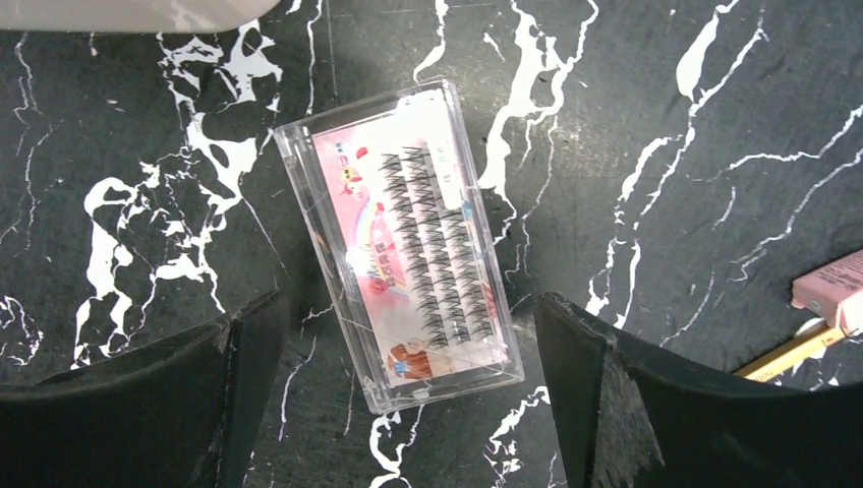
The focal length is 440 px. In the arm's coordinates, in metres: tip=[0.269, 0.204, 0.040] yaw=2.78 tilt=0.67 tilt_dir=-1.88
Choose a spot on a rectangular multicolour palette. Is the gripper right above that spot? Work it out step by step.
Rectangular multicolour palette: pixel (402, 244)
Spot straight below the gripper: (414, 277)
Error right in the image ≈ -0.005 m
Error up in the image ≈ 0.014 m
Image right, in the arm's axes = (cos(yaw), sin(yaw)) = (cos(2.78), sin(2.78)) = (-0.935, 0.354)
Image up, in the arm's axes = (-sin(yaw), cos(yaw)) = (-0.354, -0.935)
Move = error right · image right + error up · image up = -0.005 · (-0.935, 0.354) + 0.014 · (-0.354, -0.935) = (0.000, -0.015) m
New position = tip + move = (0.269, 0.204) + (0.000, -0.015) = (0.269, 0.189) m
Distance to move = √(0.000² + (-0.015)²) = 0.015 m
Lined up (within 0.02 m)? 0.015 < 0.02, so yes
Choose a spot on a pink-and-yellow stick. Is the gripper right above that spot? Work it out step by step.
Pink-and-yellow stick: pixel (826, 295)
Spot straight below the gripper: (414, 277)
Error right in the image ≈ 0.153 m
Error up in the image ≈ -0.002 m
Image right, in the arm's axes = (cos(yaw), sin(yaw)) = (cos(2.78), sin(2.78)) = (-0.935, 0.354)
Image up, in the arm's axes = (-sin(yaw), cos(yaw)) = (-0.354, -0.935)
Move = error right · image right + error up · image up = 0.153 · (-0.935, 0.354) + (-0.002) · (-0.354, -0.935) = (-0.142, 0.056) m
New position = tip + move = (0.269, 0.204) + (-0.142, 0.056) = (0.127, 0.260) m
Distance to move = √((-0.142)² + 0.056²) = 0.153 m
Lined up (within 0.02 m)? 0.153 ≥ 0.02, so no
